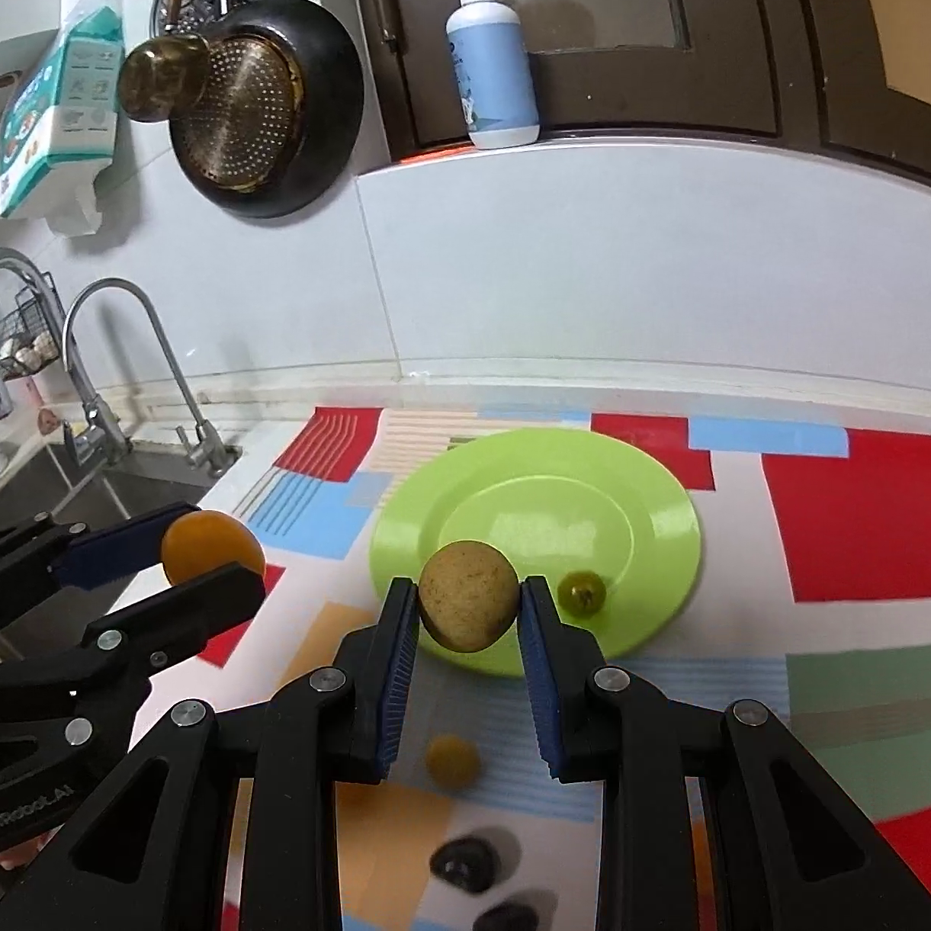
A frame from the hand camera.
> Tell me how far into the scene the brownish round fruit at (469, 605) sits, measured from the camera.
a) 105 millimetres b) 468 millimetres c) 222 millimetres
a
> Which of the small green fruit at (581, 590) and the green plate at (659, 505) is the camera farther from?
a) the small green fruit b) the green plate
b
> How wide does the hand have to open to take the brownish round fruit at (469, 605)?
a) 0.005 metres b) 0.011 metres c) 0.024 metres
c
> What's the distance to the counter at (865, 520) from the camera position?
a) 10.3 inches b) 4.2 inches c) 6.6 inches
a
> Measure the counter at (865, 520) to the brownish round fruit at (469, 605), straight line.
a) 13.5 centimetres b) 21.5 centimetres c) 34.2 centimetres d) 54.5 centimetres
c
